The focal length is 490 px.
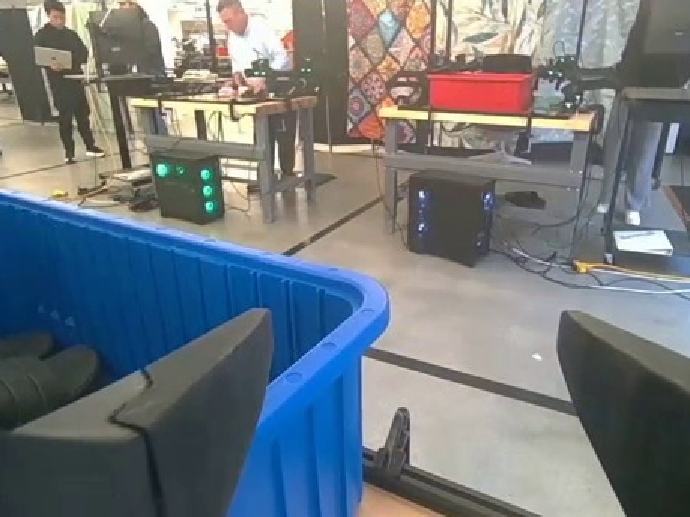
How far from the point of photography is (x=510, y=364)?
197.2 cm

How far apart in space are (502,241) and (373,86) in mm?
3204

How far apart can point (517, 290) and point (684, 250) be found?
3.367ft

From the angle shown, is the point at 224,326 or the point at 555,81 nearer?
the point at 224,326

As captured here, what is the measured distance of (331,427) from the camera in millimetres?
304

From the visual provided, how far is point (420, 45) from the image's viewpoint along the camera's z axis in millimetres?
5036

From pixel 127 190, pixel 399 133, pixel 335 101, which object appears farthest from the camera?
pixel 335 101

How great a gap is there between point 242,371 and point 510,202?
10.231 feet

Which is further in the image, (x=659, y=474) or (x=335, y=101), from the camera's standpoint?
(x=335, y=101)

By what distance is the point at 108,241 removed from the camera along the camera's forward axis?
476mm

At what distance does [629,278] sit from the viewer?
264.4 cm

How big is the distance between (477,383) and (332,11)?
15.641 feet

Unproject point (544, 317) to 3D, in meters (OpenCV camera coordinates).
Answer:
(0.973, 0.288, 2.295)

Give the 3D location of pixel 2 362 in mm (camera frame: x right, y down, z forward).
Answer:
(-343, 105, 502)

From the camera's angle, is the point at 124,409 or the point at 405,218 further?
the point at 405,218

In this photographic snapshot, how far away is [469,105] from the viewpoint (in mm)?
2748

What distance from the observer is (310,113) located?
3737mm

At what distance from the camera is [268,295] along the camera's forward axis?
1.264 feet

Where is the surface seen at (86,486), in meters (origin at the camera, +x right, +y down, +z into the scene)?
(-0.026, 0.023, 0.050)

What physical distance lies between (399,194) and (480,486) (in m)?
2.210

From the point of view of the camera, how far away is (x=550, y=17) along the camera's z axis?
314.7 cm

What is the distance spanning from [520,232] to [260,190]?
6.053 feet

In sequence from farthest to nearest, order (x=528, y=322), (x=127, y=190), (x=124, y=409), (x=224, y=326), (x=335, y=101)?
1. (x=335, y=101)
2. (x=127, y=190)
3. (x=528, y=322)
4. (x=224, y=326)
5. (x=124, y=409)
